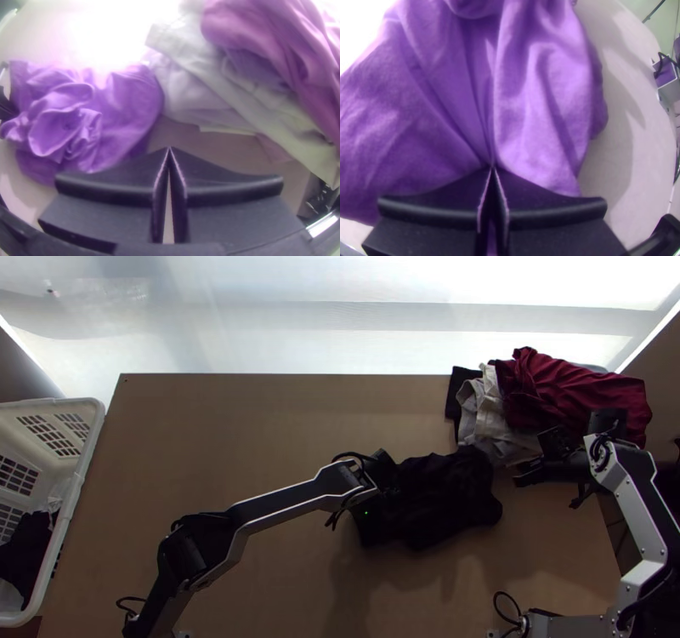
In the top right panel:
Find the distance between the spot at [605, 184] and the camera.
approx. 114 mm
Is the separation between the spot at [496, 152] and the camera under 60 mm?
no
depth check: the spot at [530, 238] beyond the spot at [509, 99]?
no
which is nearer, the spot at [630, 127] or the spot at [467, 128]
the spot at [467, 128]
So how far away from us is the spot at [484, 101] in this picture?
approx. 103 mm
